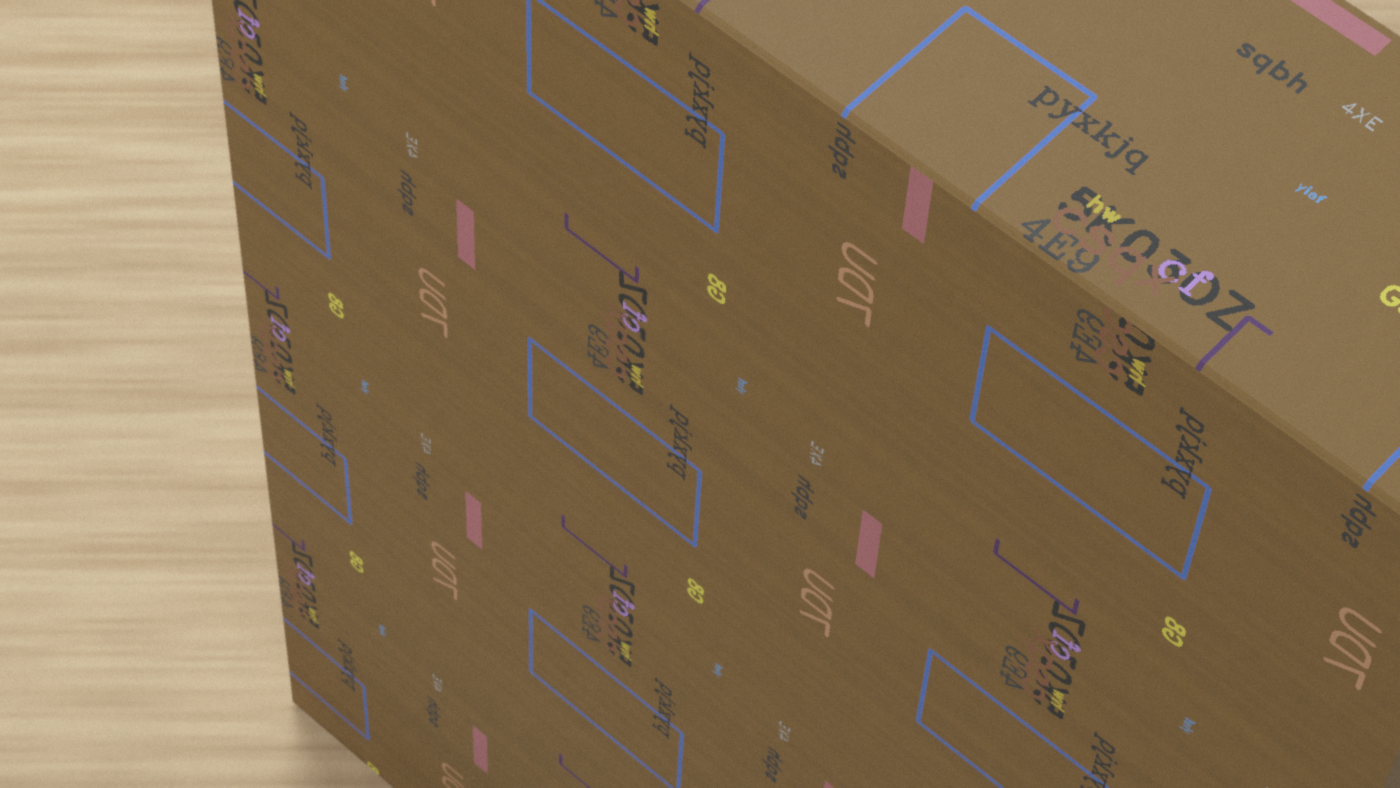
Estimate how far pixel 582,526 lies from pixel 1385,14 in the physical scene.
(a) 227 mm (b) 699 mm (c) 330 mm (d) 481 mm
(c)
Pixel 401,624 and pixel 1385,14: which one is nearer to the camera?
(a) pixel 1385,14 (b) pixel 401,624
(b)
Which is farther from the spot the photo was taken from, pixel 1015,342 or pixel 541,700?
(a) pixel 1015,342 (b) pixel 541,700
(b)
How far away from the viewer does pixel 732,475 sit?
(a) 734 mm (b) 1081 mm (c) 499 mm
(c)
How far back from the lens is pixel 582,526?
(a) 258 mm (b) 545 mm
(b)
